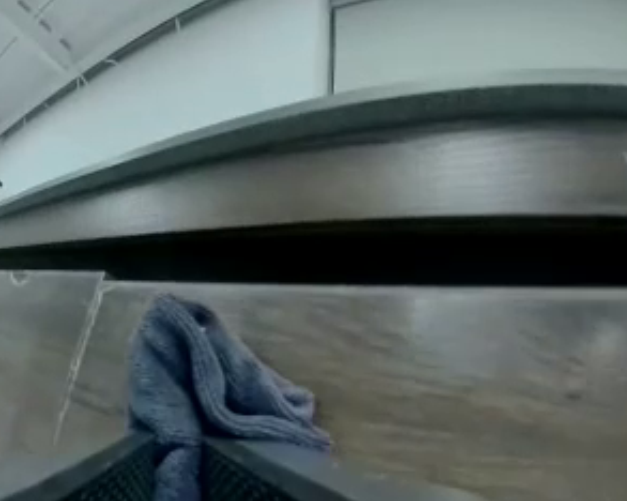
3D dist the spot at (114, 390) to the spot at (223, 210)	105 millimeters
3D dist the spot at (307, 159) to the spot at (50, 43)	2873 millimeters
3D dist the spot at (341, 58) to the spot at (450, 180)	1436 millimeters
